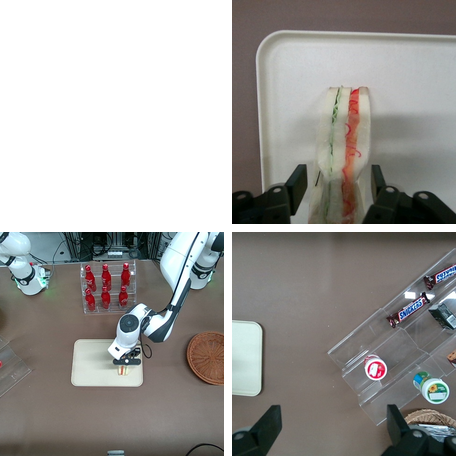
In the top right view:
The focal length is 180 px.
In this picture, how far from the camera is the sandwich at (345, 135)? 15.9 cm.
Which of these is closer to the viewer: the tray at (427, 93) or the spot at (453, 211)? That's the spot at (453, 211).
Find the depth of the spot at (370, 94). About 21.9 cm.
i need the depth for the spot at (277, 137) It's roughly 22.8 cm from the lens.
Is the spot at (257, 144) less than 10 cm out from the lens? no
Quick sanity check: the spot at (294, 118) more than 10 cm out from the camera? yes
